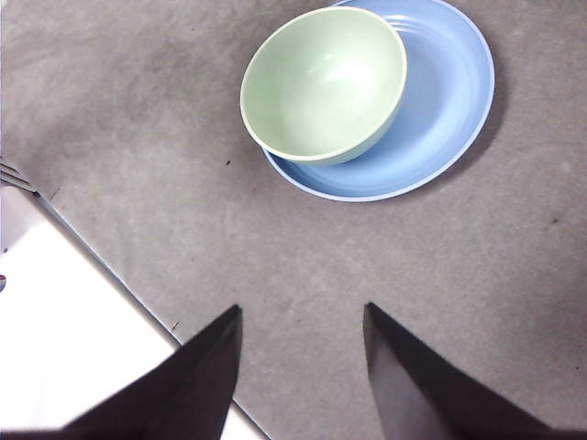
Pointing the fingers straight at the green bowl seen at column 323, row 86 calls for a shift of 20 millimeters right and 48 millimeters up.
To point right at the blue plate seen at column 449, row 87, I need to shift 125 millimeters right and 49 millimeters up.
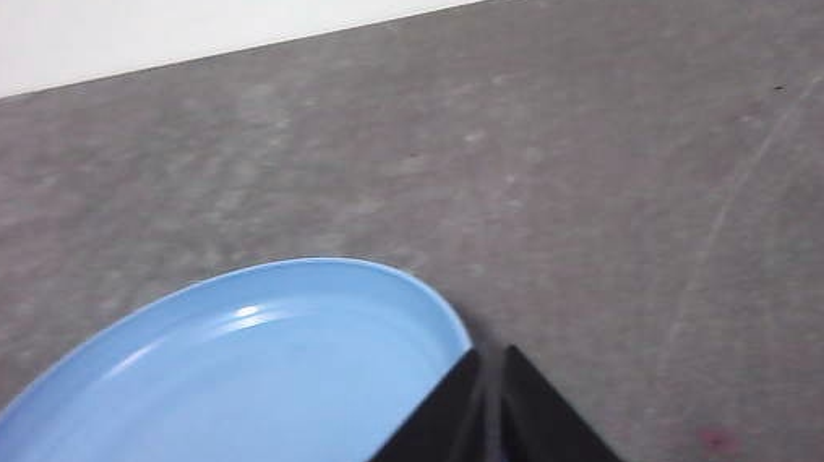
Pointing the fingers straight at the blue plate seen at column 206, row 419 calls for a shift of 118 millimeters left and 125 millimeters down.
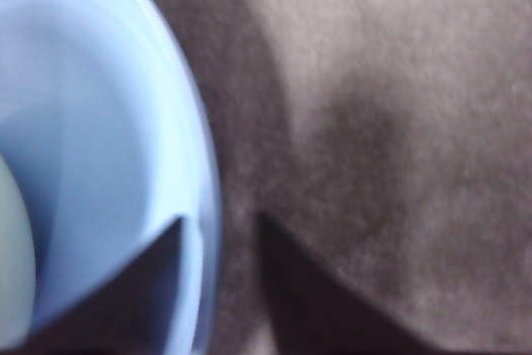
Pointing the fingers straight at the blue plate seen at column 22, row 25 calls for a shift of 74 millimeters left and 43 millimeters up.
